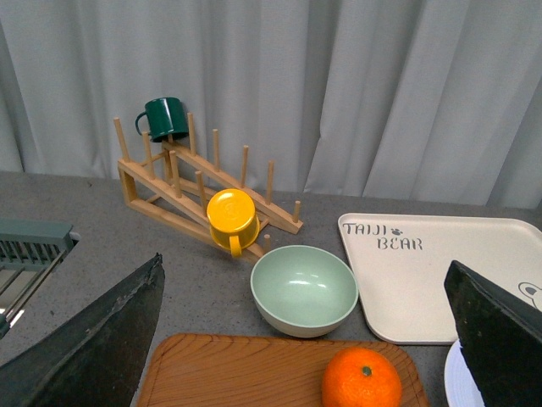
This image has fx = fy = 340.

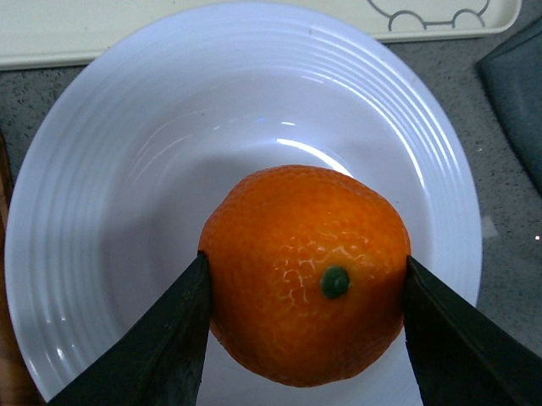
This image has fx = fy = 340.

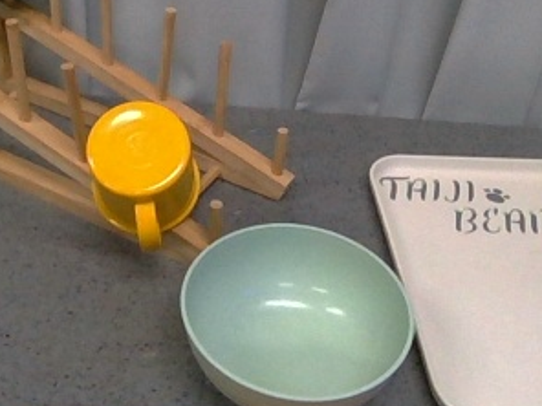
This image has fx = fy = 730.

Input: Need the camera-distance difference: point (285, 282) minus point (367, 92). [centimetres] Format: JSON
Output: {"estimate_cm": -22.5}
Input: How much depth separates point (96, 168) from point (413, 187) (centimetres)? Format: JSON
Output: {"estimate_cm": 18.7}
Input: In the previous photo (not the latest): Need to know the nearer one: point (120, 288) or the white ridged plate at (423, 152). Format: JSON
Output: {"estimate": "point (120, 288)"}
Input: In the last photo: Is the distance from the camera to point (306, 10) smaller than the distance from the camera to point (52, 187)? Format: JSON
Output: {"estimate": false}
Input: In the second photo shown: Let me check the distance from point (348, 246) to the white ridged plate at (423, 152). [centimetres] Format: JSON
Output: {"estimate_cm": 10.9}
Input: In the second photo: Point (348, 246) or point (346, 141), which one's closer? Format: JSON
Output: {"estimate": "point (348, 246)"}
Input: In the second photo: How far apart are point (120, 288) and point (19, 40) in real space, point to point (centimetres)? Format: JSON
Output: {"estimate_cm": 11.5}
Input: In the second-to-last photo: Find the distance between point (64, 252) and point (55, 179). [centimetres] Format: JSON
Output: {"estimate_cm": 2.6}
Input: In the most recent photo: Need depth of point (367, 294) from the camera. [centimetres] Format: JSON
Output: {"estimate_cm": 47.6}
